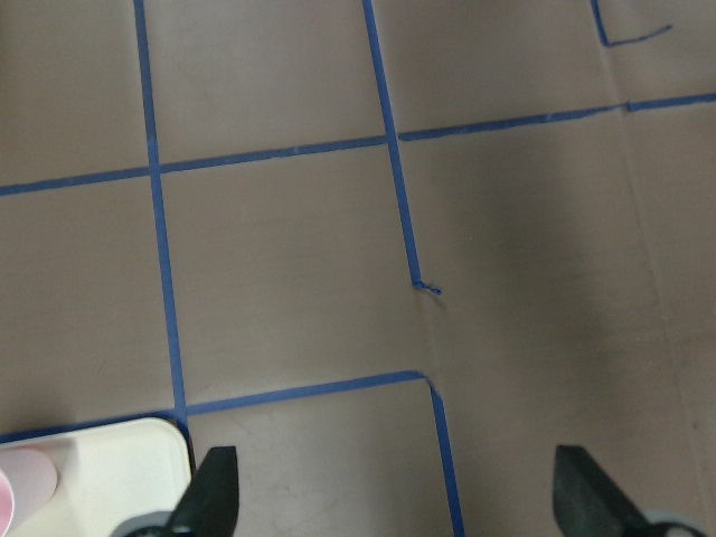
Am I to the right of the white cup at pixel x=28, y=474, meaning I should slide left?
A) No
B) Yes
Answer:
B
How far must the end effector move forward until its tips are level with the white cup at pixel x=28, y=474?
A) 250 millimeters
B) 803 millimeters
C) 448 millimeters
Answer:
A
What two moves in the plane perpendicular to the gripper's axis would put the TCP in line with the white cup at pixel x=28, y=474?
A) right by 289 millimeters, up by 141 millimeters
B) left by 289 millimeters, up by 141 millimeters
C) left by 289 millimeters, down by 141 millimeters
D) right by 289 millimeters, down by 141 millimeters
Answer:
C
